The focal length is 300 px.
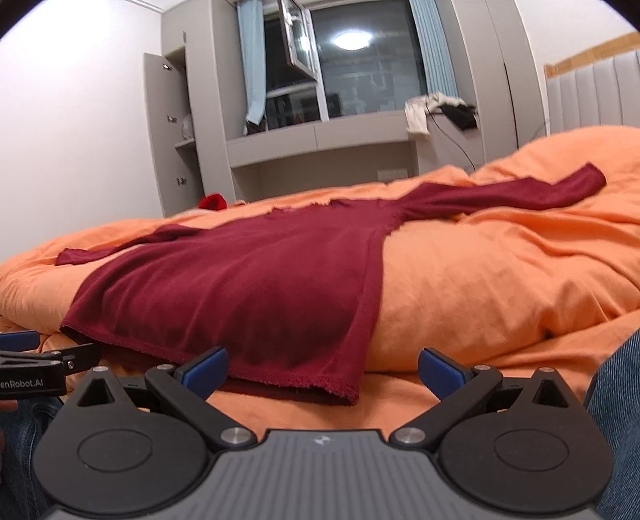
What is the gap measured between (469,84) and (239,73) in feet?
6.24

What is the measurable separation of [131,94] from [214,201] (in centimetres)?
131.6

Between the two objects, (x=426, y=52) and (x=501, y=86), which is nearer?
(x=501, y=86)

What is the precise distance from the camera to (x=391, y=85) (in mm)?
2332

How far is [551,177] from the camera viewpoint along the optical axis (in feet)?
1.42

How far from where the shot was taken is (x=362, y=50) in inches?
87.52

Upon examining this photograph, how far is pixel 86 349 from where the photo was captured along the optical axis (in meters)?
0.28

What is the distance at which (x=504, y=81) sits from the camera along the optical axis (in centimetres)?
140.6

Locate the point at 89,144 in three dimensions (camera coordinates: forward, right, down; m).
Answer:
(1.324, -1.532, -0.884)

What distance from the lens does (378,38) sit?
214.3 centimetres

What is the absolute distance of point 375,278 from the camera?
0.782 ft

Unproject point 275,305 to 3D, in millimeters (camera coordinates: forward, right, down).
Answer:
(245, -41, 21)

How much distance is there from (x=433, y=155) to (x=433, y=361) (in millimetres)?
1956

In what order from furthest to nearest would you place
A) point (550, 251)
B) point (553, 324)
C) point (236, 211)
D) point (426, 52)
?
point (426, 52)
point (236, 211)
point (550, 251)
point (553, 324)

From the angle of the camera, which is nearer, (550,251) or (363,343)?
(363,343)

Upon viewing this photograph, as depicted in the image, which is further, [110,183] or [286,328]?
[110,183]

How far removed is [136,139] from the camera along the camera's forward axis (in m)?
1.72

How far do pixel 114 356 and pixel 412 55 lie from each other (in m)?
3.14

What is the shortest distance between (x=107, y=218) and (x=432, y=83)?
2.62m

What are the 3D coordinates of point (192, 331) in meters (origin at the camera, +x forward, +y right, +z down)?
(0.256, -0.123, 0.048)

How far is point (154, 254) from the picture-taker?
1.173 ft

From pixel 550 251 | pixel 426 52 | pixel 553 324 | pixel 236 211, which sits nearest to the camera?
pixel 553 324

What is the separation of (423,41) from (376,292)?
8.594ft
